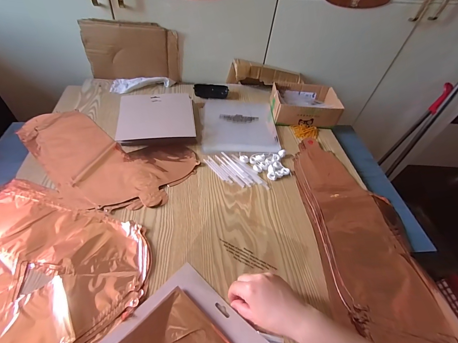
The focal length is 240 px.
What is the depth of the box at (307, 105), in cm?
72.8
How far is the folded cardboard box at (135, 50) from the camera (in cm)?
73.6
